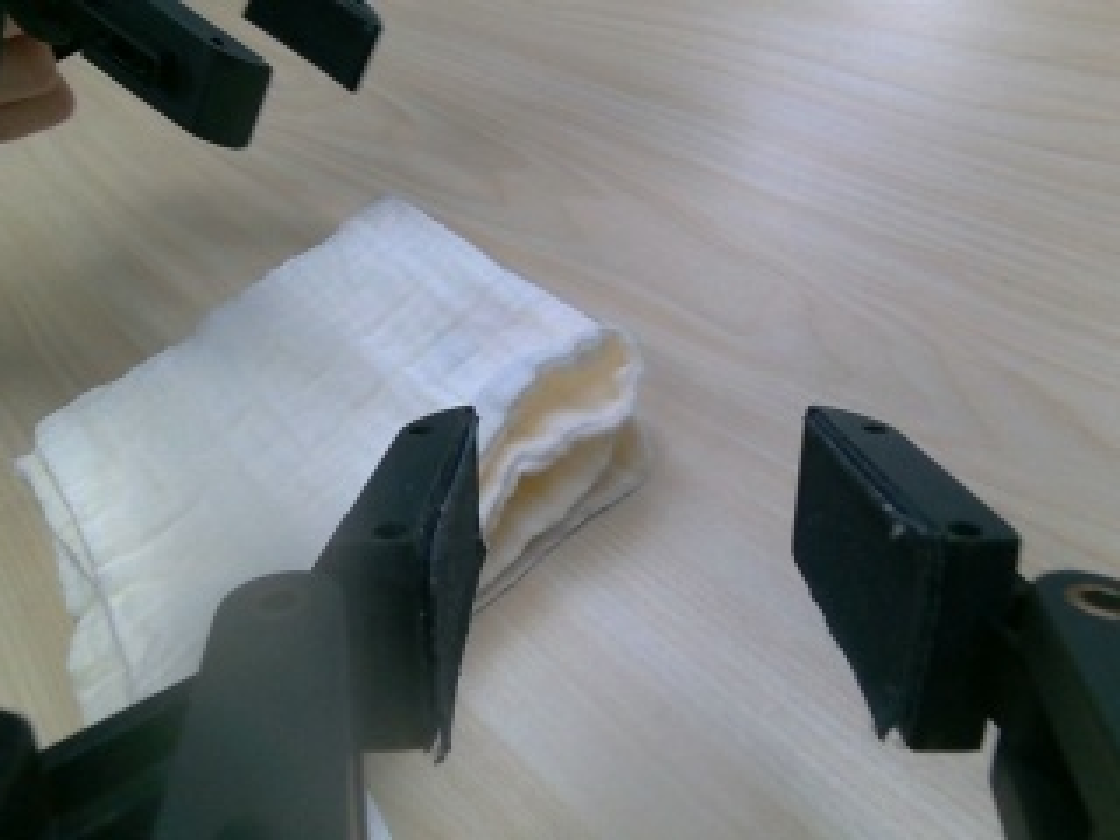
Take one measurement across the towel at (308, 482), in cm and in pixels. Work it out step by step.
Real size ≈ 15.3 cm
Opposite edges: (75, 635), (572, 309)
Size in pixels = √((572 − 75)² + (635 − 309)²) = 594 px
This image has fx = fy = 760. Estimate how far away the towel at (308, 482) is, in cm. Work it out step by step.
Depth = focal length × real size ÷ size in pixels = 760 × 15.3 ÷ 594 = 19.6 cm
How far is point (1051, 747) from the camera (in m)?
0.061
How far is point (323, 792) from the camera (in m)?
0.049
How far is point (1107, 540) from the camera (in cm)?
16.4
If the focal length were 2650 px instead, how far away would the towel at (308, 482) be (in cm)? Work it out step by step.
Depth = focal length × real size ÷ size in pixels = 2650 × 15.3 ÷ 594 = 68.3 cm
